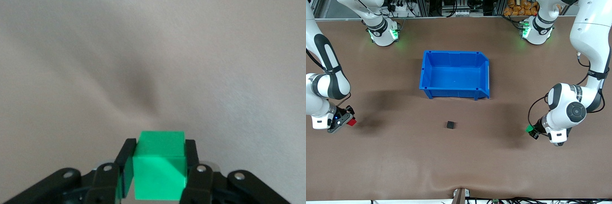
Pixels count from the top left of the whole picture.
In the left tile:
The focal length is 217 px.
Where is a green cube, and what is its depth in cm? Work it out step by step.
Location: (160, 164)
Edge pixels: (159, 131), (159, 199)
Apparent size = 199 - 131 = 68 px
True size: about 4.7 cm
Distance = focal length * true size / apparent size = 217 * 4.7 / 68 = 15.0 cm
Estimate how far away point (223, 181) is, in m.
0.11
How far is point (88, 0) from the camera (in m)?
0.20
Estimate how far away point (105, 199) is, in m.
0.09
